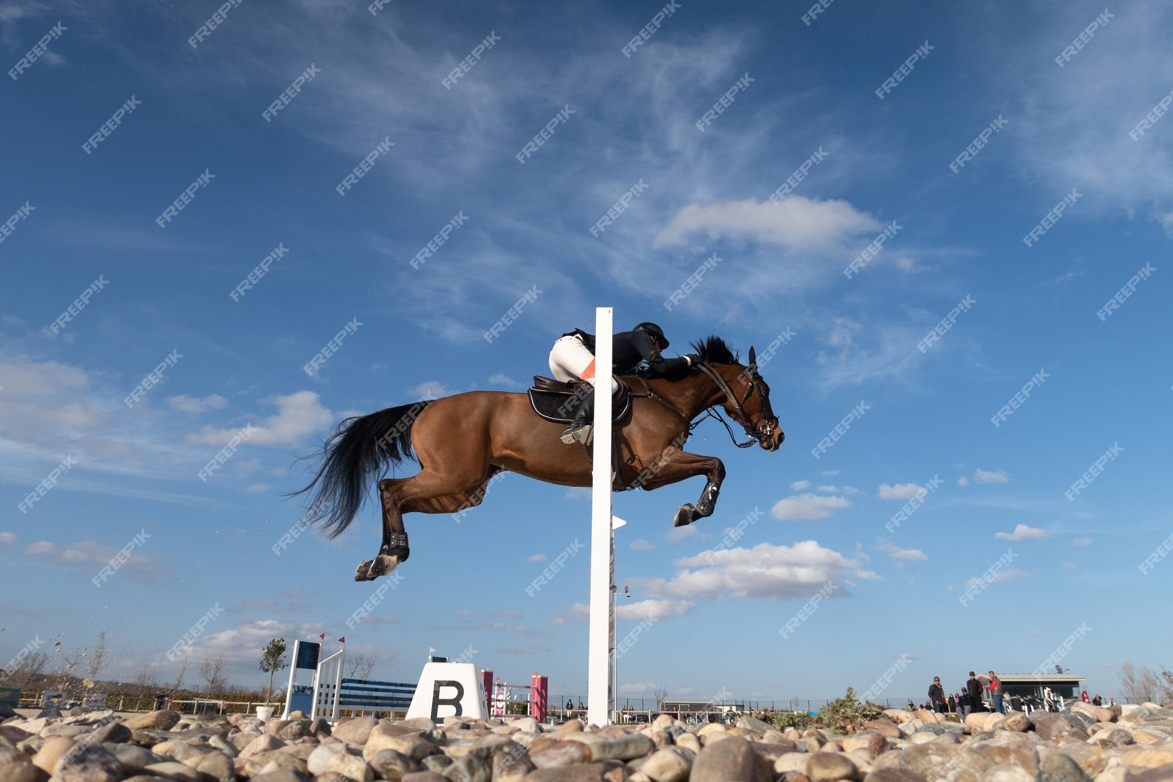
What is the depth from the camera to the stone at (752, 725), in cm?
521.9
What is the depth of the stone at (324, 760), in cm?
338.1
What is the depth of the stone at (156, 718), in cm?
464.1
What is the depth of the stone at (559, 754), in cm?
334.4
